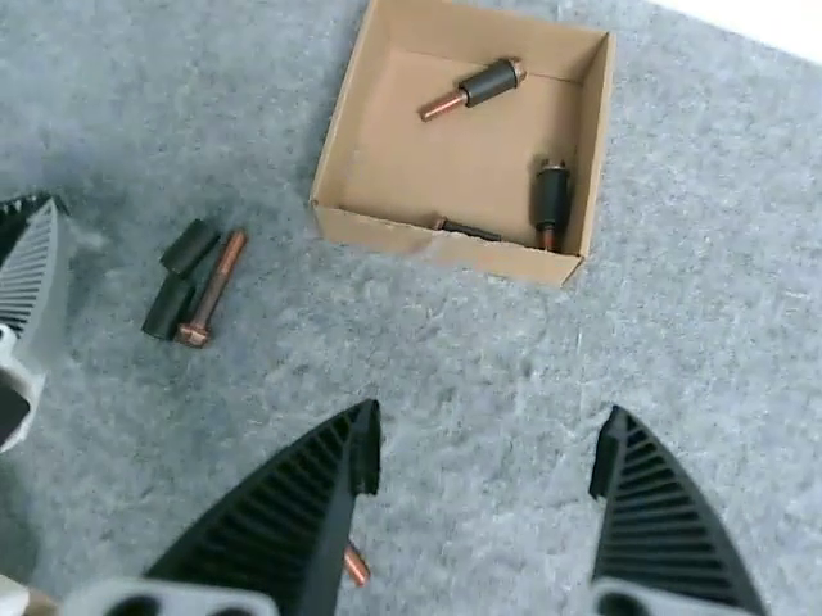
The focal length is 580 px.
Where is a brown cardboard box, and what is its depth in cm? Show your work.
Location: (437, 244)
Edges: (334, 110), (601, 163)
Size in pixels = √((601 − 334)² + (163 − 110)²) = 272 px
True size ≈ 15.1 cm
Depth = focal length × true size ÷ size in pixels = 580 × 15.1 ÷ 272 = 32.2 cm
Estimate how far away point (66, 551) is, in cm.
30.5
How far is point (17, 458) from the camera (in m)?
0.318
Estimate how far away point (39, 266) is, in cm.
21.6
